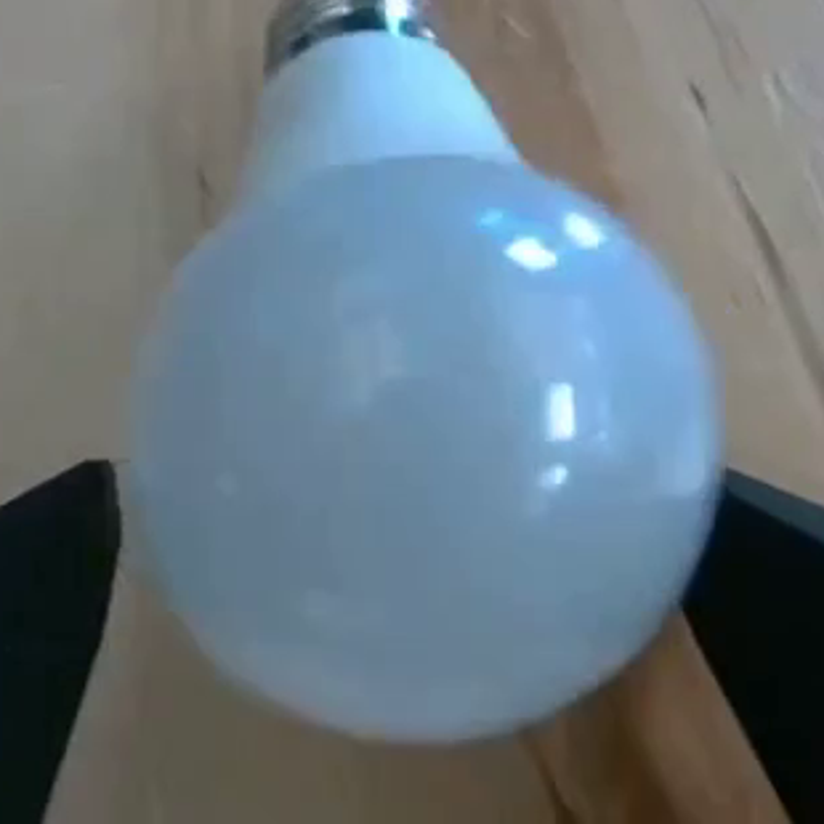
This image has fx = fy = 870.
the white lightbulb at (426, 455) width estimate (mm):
54
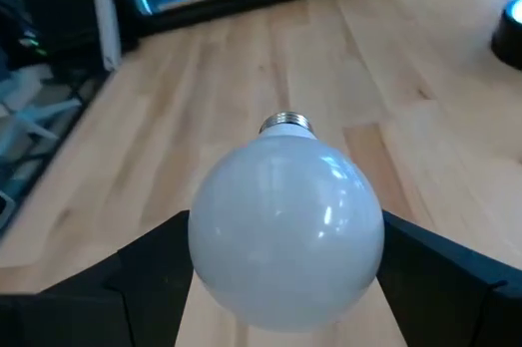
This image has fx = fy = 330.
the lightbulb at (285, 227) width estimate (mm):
53
